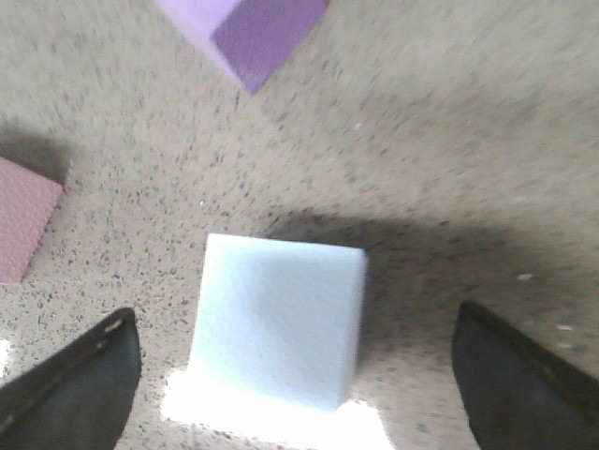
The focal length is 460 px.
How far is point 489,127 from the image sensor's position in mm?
223

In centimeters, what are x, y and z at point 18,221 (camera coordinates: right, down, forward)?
(-14.5, 0.4, 24.3)

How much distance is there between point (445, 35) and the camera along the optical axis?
0.233 m

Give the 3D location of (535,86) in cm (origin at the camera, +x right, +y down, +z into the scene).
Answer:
(11.4, -6.1, 22.2)

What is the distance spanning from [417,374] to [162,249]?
143mm

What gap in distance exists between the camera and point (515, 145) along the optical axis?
220 millimetres

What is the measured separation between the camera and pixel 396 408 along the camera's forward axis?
21.3 centimetres

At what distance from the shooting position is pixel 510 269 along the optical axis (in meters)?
0.213

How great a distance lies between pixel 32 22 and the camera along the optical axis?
0.283m

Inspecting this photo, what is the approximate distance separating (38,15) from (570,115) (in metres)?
0.302

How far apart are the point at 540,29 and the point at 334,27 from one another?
0.100 metres

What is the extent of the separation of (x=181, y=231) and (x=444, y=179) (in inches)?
5.41

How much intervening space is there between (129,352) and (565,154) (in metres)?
0.206

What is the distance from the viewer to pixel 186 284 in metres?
0.242

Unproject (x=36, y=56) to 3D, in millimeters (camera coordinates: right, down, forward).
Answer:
(-156, -94, 279)

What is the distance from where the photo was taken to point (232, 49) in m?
0.206

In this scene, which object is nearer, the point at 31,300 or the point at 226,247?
the point at 226,247

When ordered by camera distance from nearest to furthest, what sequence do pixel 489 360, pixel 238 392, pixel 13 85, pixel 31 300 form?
pixel 489 360, pixel 238 392, pixel 31 300, pixel 13 85

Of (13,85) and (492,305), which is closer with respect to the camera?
(492,305)

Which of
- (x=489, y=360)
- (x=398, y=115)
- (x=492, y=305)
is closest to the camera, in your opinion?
(x=489, y=360)

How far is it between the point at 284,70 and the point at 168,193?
91 mm

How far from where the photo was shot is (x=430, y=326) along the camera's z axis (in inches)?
8.47

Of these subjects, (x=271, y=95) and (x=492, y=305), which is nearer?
(x=492, y=305)
